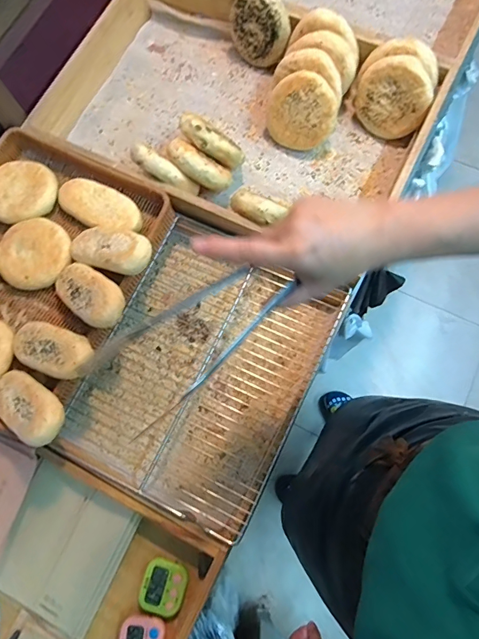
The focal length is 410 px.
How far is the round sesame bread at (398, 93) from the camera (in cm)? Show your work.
Endpoints: (395, 55), (394, 140)
True span ≈ 13.9 cm
Apparent span = √((395 - 394)² + (140 - 55)²) = 85 px
Depth = focal length × true span / apparent span = 410 × 13.9 / 85 = 67.0 cm
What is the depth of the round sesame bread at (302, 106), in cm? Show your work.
Endpoints: (303, 69), (302, 152)
True span ≈ 13.4 cm
Apparent span = √((303 - 302)² + (152 - 69)²) = 83 px
Depth = focal length × true span / apparent span = 410 × 13.4 / 83 = 66.2 cm
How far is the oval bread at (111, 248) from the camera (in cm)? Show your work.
Endpoints: (72, 240), (150, 260)
True span ≈ 11.4 cm
Apparent span = √((150 - 72)² + (260 - 240)²) = 81 px
Depth = focal length × true span / apparent span = 410 × 11.4 / 81 = 57.7 cm
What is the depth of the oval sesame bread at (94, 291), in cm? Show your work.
Endpoints: (60, 274), (121, 317)
True span ≈ 10.2 cm
Apparent span = √((121 - 60)² + (317 - 274)²) = 75 px
Depth = focal length × true span / apparent span = 410 × 10.2 / 75 = 55.8 cm
